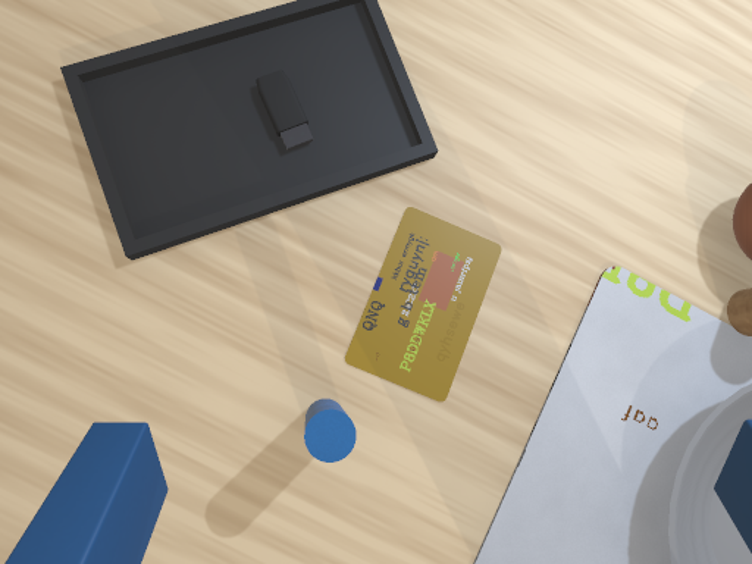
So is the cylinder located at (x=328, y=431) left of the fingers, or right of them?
Left

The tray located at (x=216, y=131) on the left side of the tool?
Yes

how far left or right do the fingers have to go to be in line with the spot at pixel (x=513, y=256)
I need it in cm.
5.9 centimetres to the right

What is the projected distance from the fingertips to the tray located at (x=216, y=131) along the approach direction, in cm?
21.7 centimetres

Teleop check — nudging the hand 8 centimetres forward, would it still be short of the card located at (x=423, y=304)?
Yes

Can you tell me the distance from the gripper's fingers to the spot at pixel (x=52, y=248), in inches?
9.7 inches

